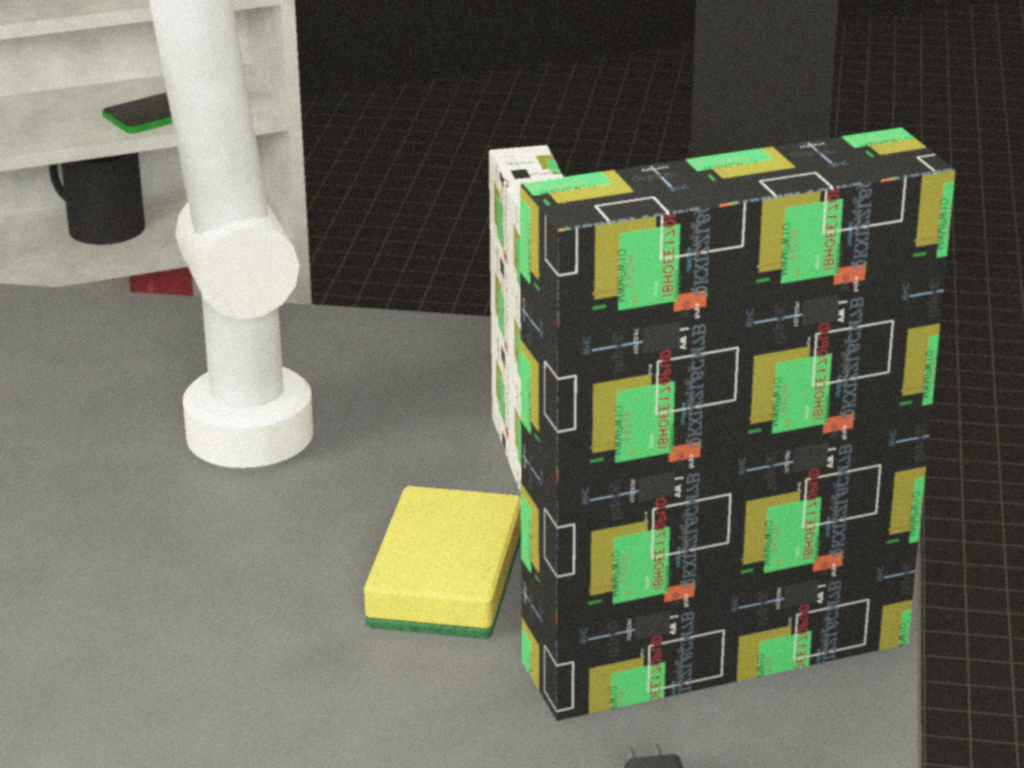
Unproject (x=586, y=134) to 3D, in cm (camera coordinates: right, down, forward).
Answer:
(11.8, -39.7, 354.8)

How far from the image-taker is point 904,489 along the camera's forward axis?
1115 mm

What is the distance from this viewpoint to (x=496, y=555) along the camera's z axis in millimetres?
1195

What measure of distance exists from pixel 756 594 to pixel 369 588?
20.4 centimetres

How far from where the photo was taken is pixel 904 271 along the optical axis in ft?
3.449

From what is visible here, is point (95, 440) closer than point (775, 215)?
No

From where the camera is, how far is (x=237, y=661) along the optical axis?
115.7 cm

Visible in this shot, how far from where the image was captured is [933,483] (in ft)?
8.626

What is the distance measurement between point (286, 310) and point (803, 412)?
52.4 cm

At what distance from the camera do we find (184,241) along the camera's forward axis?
128.8 centimetres

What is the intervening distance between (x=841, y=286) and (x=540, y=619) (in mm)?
224

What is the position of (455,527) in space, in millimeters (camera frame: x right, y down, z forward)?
(-31, 78, 1219)

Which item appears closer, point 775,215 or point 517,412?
point 775,215

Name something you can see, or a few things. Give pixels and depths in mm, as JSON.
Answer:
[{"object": "box", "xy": [725, 413], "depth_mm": 1056}]

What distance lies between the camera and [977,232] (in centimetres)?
322.5

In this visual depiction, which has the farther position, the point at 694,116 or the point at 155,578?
the point at 694,116

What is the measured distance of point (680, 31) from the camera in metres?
3.880

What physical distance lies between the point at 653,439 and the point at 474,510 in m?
0.209
